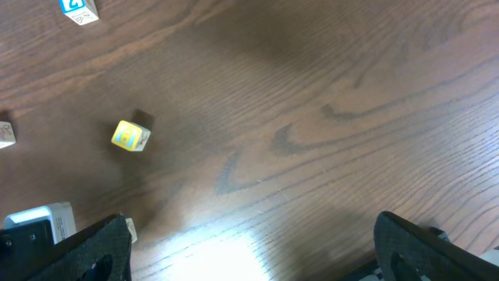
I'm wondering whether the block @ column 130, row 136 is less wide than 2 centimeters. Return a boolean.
false
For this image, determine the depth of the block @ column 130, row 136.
30.7 centimeters
